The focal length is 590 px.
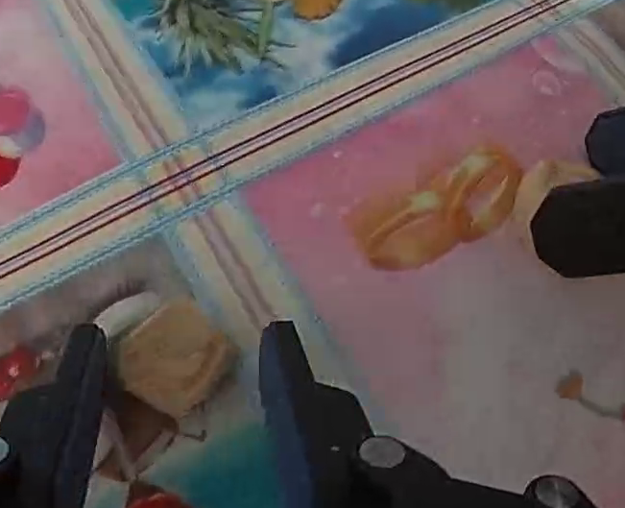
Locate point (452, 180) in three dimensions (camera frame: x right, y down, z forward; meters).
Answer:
(0.038, -0.019, 0.157)

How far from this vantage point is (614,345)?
13.8 cm

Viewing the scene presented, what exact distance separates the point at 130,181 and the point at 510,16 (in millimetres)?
141

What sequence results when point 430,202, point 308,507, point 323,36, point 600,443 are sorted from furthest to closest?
point 323,36 → point 430,202 → point 600,443 → point 308,507

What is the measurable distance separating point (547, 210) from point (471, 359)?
0.131 ft

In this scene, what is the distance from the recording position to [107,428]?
0.404ft

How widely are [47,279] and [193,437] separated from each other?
55mm

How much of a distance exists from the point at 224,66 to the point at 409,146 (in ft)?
0.200

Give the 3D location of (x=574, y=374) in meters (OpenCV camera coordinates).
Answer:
(0.066, 0.030, 0.135)

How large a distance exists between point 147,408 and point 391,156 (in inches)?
3.57

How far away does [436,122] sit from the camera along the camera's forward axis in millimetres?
165

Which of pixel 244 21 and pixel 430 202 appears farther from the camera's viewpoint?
pixel 244 21

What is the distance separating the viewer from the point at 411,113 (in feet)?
0.547

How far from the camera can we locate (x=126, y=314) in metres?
0.135

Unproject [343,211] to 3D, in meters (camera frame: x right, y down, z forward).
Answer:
(0.008, -0.011, 0.151)

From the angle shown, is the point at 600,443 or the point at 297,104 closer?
the point at 600,443

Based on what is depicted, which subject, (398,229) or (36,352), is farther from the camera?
(398,229)

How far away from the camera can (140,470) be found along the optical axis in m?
0.120

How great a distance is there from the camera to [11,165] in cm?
15.2

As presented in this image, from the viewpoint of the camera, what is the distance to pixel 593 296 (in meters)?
0.144

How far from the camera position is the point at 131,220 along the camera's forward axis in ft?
0.480

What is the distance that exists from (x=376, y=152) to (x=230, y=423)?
8.1 centimetres

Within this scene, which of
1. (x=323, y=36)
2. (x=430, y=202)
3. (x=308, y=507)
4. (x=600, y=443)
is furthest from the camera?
(x=323, y=36)
